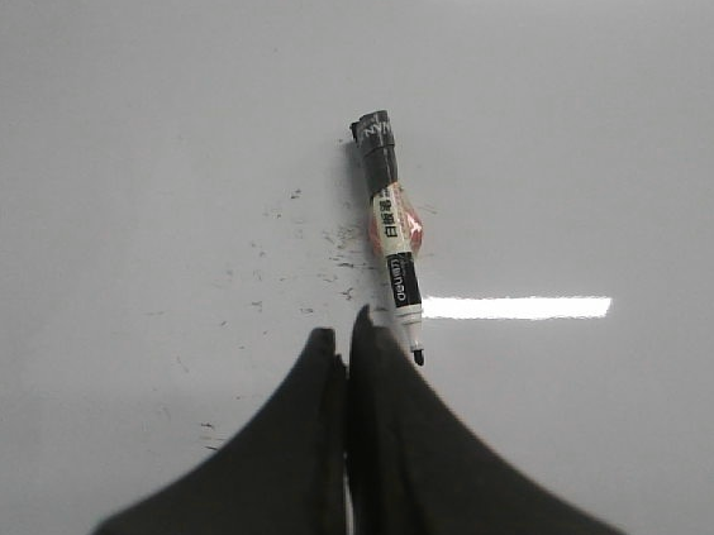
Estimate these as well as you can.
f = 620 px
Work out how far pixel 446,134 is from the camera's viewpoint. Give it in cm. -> 36.0 centimeters
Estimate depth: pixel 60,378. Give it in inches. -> 13.4 inches
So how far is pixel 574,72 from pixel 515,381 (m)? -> 0.183 meters
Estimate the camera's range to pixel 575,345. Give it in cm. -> 34.6 centimeters
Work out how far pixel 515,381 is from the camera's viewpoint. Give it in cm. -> 34.3 centimeters
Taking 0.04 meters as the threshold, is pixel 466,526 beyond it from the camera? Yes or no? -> yes
